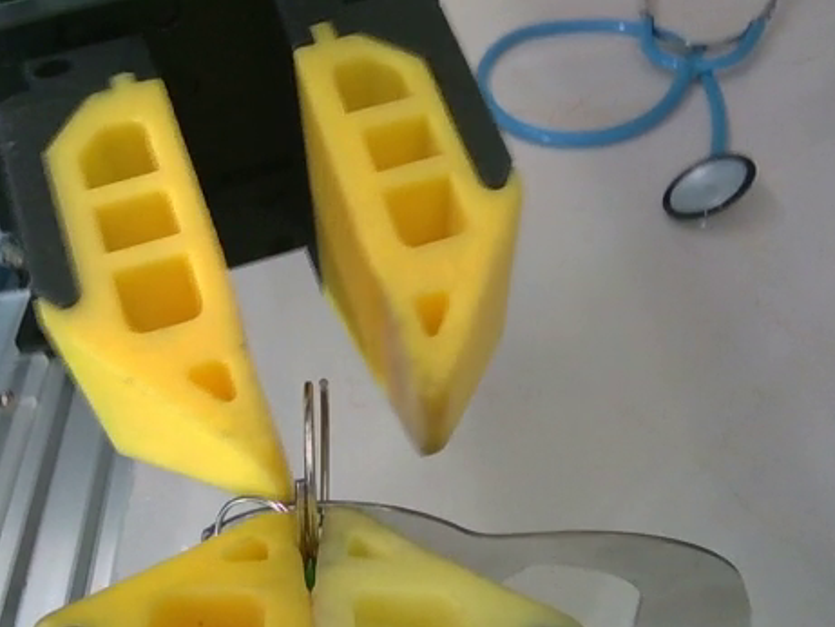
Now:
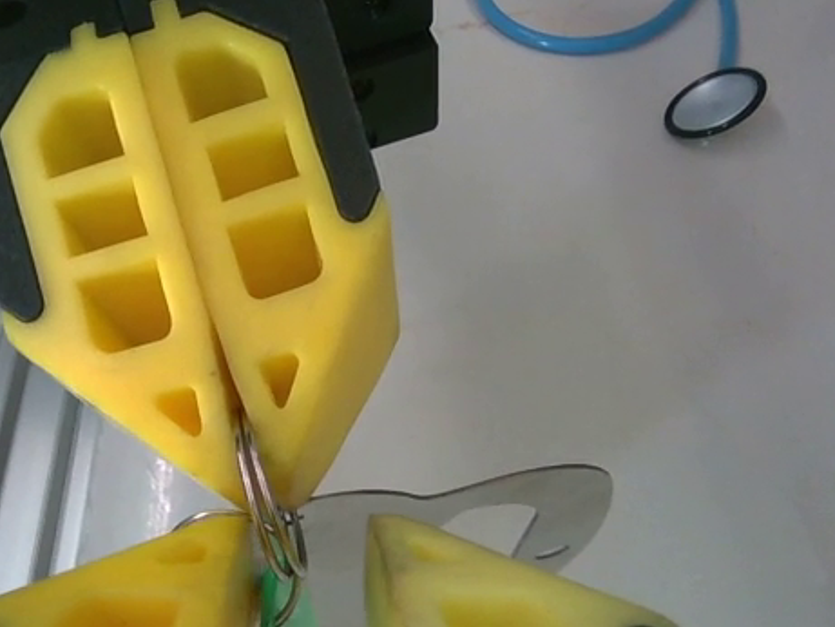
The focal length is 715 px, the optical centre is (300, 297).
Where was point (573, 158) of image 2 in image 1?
[577, 241]
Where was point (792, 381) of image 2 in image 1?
[806, 448]
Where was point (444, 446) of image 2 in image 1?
[462, 518]
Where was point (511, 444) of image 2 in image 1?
[529, 515]
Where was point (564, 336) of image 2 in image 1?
[576, 408]
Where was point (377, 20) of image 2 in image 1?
hidden
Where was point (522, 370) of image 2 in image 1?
[536, 442]
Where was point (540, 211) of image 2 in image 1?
[548, 291]
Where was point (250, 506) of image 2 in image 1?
moved
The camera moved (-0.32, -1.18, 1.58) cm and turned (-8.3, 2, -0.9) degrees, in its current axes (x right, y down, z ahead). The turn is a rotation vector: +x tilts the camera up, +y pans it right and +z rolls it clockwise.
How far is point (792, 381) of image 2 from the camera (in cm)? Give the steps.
In image 1: (806, 448)
Lens distortion: small
With the camera's turn undone = (806, 448) rotated by (8.3, -2, 0.9) degrees = (758, 347)
Disparity in x = 758 - 792 = -34 px
Pixels from centre = 758 - 300 = 458 px
Depth = (focal length · move right - pixels from centre · move ahead) / disparity = (715 · (-0.32) - 458 · 1.58) / (-34) = (-228.8 - 723.64) / (-34) = -952.44 / (-34) = 28.0 cm
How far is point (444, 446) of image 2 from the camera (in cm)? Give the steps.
In image 1: (462, 518)
Lens distortion: small
With the camera's turn undone = (462, 518) rotated by (8.3, -2, 0.9) degrees = (428, 410)
Disparity in y = 410 - 446 = -36 px
Pixels from centre = 410 - 297 = 113 px
Depth = (focal length · move down - pixels from centre · move ahead) / disparity = (715 · (-1.18) - 113 · 1.58) / (-36) = (-843.7 - 178.54) / (-36) = -1022.24 / (-36) = 28.4 cm
